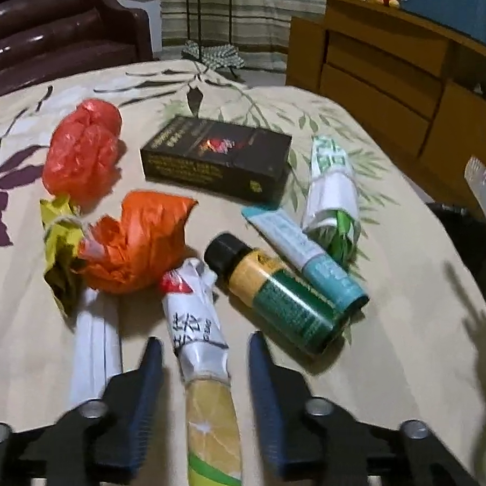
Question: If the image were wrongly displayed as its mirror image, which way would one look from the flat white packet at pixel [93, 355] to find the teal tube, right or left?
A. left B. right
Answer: A. left

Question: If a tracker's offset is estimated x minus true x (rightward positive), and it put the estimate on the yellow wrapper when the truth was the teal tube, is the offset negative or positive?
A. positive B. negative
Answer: B. negative

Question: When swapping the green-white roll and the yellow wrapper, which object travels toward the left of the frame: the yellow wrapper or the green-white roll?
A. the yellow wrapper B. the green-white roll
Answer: B. the green-white roll

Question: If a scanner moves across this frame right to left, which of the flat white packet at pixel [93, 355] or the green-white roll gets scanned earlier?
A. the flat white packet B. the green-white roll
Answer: B. the green-white roll

